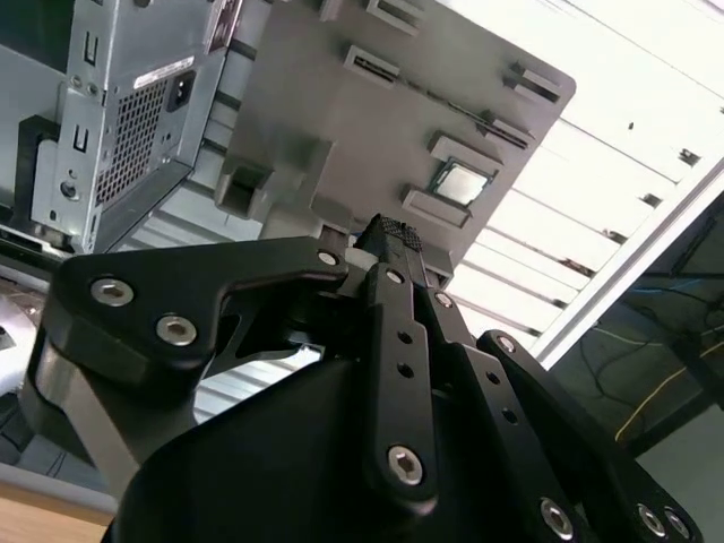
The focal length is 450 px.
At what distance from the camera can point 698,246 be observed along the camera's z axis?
4.173 feet

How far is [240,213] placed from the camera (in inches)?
13.53

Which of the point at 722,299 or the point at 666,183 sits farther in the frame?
the point at 722,299

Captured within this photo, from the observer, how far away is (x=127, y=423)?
0.221ft

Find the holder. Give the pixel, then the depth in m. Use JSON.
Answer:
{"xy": [373, 126], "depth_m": 0.340}

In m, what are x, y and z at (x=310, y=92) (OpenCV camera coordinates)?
(-0.037, -0.130, 0.330)

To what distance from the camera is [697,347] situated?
1.421 meters

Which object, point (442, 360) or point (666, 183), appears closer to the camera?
point (442, 360)

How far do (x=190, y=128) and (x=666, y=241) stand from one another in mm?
411

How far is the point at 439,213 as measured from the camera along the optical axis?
1.206 ft

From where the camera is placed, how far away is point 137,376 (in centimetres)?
6.9

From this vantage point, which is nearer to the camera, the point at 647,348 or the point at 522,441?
the point at 522,441

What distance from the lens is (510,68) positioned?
12.37 inches

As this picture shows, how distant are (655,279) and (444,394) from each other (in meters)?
1.410

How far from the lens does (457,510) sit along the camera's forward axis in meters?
0.070

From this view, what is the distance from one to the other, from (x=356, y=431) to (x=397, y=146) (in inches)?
11.87

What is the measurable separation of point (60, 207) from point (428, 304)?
178 mm

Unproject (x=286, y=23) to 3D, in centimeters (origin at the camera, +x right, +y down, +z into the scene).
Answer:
(-5.1, -16.9, 30.7)
